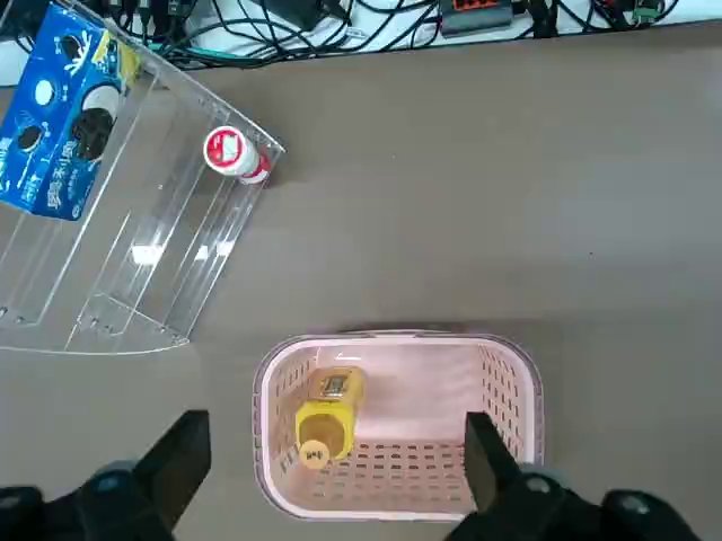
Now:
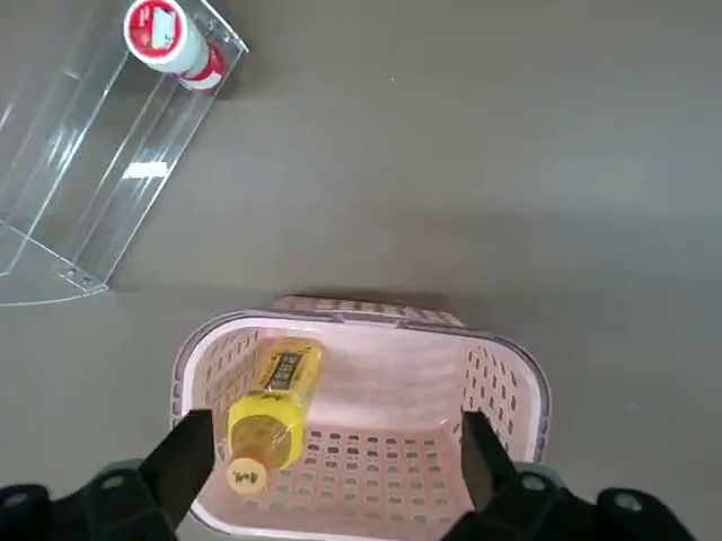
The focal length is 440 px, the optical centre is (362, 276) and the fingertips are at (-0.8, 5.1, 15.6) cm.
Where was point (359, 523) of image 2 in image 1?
[405, 504]
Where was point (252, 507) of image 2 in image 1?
[318, 498]
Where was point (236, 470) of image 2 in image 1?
[306, 449]
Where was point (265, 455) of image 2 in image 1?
[327, 441]
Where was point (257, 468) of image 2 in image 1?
[322, 447]
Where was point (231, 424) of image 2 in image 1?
[298, 422]
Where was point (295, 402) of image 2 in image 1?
[345, 406]
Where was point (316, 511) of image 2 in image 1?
[369, 499]
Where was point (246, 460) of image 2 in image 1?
[313, 441]
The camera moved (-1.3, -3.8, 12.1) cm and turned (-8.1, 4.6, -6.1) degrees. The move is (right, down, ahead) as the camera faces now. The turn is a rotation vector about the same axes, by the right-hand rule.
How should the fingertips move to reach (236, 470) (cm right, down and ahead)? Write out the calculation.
Match in image 1: (306, 449)
Lens distortion: small
Without the rotation = (306, 449) rotated by (8.1, -4.6, 6.1) degrees = (258, 374)
Disparity in y = 374 - 470 = -96 px
Pixels from centre = 374 - 276 = 98 px
Depth = (focal length * move down - pixels from centre * move ahead) / disparity = (440 * (-3.8) - 98 * 12.1) / (-96) = (-1672 - 1185.8) / (-96) = -2857.8 / (-96) = 29.8 cm
Right of the camera: about -8.7 cm
Down from the camera: about 13.3 cm
From the fingertips = (right, down, depth) - fingertips = (-8.7, 13.3, 29.8) - (-0.8, 5.1, 15.6) = (-7.9, 8.2, 14.2) cm
Between the fingers? no
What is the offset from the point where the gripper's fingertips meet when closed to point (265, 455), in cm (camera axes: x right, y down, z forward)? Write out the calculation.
Match in image 1: (327, 441)
Lens distortion: small
Without the rotation = (327, 441) rotated by (8.1, -4.6, 6.1) degrees = (280, 368)
Disparity in y = 368 - 455 = -87 px
Pixels from centre = 368 - 276 = 92 px
Depth = (focal length * move down - pixels from centre * move ahead) / disparity = (440 * (-3.8) - 92 * 12.1) / (-87) = (-1672 - 1113.2) / (-87) = -2785.2 / (-87) = 32.0 cm
Right of the camera: about -7.1 cm
Down from the camera: about 13.2 cm
From the fingertips = (right, down, depth) - fingertips = (-7.1, 13.2, 32.0) - (-0.8, 5.1, 15.6) = (-6.3, 8.1, 16.4) cm
Between the fingers? no
